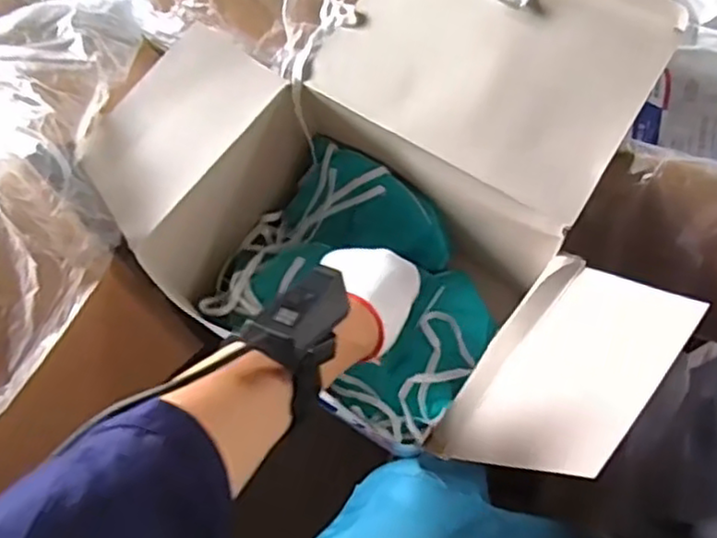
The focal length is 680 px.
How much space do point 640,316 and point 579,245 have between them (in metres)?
0.107

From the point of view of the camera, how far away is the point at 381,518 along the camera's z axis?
1.587 feet

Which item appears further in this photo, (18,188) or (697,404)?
(697,404)

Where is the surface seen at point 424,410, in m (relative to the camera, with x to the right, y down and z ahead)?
(0.058, 0.123, 0.596)

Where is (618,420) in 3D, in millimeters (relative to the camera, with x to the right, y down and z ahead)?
(165, 96, 423)

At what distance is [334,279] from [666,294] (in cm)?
24.2

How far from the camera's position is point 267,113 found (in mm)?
574

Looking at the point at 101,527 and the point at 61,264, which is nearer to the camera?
the point at 101,527

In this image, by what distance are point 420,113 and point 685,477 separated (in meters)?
0.427

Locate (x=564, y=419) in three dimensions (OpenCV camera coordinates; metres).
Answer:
(0.136, 0.099, 0.441)

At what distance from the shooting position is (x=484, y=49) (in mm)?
552

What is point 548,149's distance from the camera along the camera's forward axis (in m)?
0.518

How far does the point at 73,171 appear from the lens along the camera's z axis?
21.75 inches

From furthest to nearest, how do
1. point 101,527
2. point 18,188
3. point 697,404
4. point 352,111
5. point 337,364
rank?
1. point 697,404
2. point 352,111
3. point 18,188
4. point 337,364
5. point 101,527

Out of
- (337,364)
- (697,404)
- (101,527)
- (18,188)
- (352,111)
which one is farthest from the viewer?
(697,404)

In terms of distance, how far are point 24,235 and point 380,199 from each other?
29.0 centimetres

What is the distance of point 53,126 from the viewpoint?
545 mm

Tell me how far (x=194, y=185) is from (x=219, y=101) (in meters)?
0.074

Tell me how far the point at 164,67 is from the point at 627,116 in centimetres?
37.7

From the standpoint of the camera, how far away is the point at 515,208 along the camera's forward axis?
529mm

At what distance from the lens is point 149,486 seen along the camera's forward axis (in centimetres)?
29.5

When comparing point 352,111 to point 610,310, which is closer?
point 610,310

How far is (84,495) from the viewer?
274 mm
